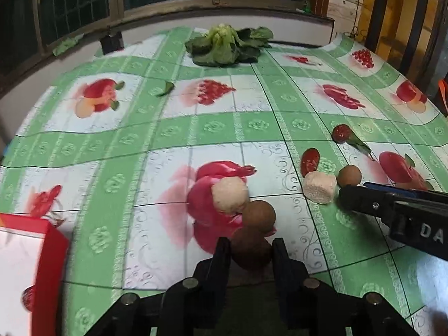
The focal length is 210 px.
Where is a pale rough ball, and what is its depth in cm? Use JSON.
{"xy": [230, 195], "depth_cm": 14.3}
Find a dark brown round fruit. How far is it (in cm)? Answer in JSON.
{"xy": [251, 248], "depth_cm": 11.1}
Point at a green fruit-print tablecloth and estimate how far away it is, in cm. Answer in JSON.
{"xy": [145, 171], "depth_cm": 17.6}
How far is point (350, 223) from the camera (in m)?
0.15
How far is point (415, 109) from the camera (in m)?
0.30
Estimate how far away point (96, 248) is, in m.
0.12
